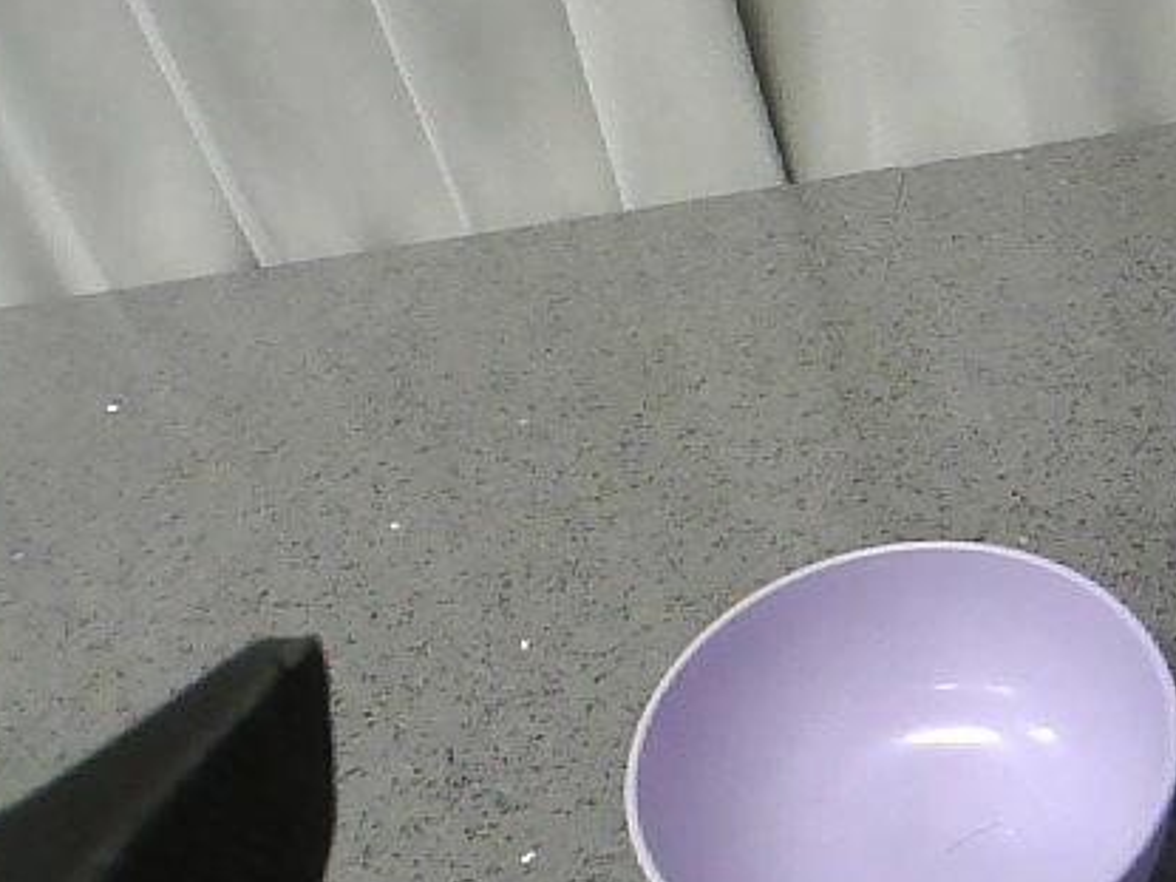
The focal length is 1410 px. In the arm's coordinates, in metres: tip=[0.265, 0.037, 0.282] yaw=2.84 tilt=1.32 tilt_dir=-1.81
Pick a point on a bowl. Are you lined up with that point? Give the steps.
Bowl: pixel (905, 764)
Where the gripper would land if lowered straight down: below the image
Offset right in the image: about -0.013 m
Offset up in the image: about 0.169 m
Image right, in the arm's axes = (cos(yaw), sin(yaw)) = (cos(2.84), sin(2.84)) = (-0.955, 0.297)
Image up, in the arm's axes = (-sin(yaw), cos(yaw)) = (-0.297, -0.955)
Move = offset right * image right + offset up * image up = -0.013 * (-0.955, 0.297) + 0.169 * (-0.297, -0.955) = (-0.038, -0.165) m
New position = tip + move = (0.265, 0.037) + (-0.038, -0.165) = (0.227, -0.128) m
Distance to move = sqrt((-0.038)^2 + (-0.165)^2) = 0.169 m
Lined up (within 0.02 m)? 0.169 >= 0.02, so no
